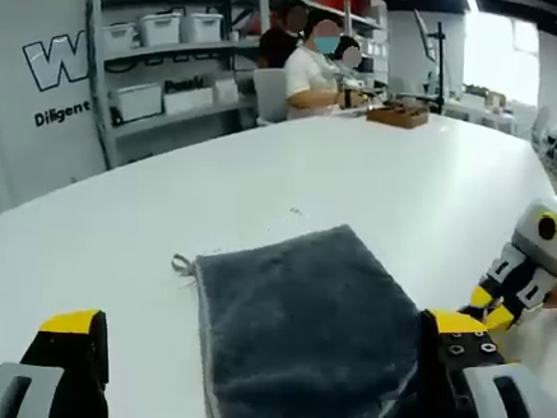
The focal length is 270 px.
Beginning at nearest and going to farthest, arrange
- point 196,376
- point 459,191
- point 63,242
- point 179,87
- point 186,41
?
point 196,376 < point 63,242 < point 459,191 < point 186,41 < point 179,87

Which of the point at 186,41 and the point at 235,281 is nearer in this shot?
the point at 235,281

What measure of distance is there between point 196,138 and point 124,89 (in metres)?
1.06

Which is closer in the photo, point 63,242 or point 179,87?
point 63,242

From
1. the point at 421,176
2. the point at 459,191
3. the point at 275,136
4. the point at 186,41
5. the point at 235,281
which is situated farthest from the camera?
the point at 186,41

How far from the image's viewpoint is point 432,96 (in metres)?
1.75

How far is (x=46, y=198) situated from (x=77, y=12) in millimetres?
2054

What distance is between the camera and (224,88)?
91.52 inches

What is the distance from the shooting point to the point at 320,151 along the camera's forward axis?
2.691 feet

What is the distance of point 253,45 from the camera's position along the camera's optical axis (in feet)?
6.86

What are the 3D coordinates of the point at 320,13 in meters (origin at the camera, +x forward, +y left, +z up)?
(1.328, -0.280, 1.193)

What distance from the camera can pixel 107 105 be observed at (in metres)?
1.48

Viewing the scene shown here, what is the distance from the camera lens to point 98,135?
6.397 ft

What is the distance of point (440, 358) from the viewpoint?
71 millimetres

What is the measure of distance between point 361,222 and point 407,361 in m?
0.28

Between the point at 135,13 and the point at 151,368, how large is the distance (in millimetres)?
2654

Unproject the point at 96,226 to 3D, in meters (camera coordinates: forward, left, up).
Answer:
(0.461, 0.371, -0.040)

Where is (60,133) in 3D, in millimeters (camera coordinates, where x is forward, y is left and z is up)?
(1677, 1850, 627)

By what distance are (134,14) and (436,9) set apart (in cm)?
574.0

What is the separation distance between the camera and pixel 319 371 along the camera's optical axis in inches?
8.58

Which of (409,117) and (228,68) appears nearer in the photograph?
(409,117)

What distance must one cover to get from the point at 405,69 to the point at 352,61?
413.3cm

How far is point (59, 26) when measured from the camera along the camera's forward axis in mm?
1271
